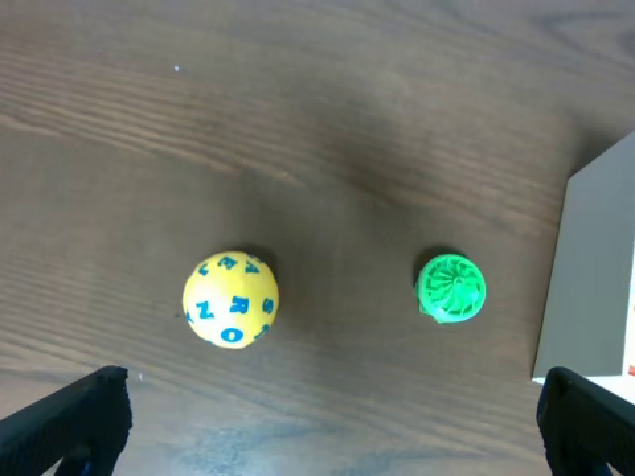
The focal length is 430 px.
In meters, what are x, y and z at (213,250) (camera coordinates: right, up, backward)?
(-0.084, -0.010, -0.350)

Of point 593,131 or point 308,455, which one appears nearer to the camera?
point 308,455

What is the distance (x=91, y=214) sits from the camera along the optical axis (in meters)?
0.354

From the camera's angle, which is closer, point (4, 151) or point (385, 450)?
point (385, 450)

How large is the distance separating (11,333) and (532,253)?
418mm

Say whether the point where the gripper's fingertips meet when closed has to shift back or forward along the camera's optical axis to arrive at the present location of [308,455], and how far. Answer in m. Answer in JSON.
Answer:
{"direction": "forward", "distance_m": 0.210}

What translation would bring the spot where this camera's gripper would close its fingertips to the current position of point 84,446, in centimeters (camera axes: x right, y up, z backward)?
(-4.6, -0.6, 1.2)

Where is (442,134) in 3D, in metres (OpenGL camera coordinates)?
(0.117, 0.097, -0.398)

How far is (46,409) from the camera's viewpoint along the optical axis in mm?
73

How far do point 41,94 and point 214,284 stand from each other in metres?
0.266

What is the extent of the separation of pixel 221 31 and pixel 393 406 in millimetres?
378

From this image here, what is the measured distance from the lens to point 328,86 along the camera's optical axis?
1.340 ft

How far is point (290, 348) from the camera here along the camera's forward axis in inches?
12.92

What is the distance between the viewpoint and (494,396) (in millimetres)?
324

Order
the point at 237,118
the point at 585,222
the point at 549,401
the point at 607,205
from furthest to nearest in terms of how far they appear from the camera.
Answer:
the point at 237,118 → the point at 585,222 → the point at 607,205 → the point at 549,401

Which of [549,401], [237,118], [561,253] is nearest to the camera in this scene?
[549,401]

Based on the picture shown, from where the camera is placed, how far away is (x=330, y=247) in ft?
1.168

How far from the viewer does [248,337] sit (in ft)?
0.932

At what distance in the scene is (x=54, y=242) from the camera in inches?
13.58

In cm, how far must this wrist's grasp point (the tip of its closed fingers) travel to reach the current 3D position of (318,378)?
23.8

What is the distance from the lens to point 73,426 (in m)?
0.078

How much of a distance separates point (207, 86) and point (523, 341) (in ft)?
1.162

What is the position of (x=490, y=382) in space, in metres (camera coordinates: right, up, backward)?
(0.133, -0.112, -0.327)

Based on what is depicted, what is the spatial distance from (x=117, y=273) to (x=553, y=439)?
325 mm

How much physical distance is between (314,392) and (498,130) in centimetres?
29.0

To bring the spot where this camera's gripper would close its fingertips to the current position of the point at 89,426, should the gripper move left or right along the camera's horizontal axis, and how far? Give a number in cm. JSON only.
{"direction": "left", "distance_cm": 4.6}
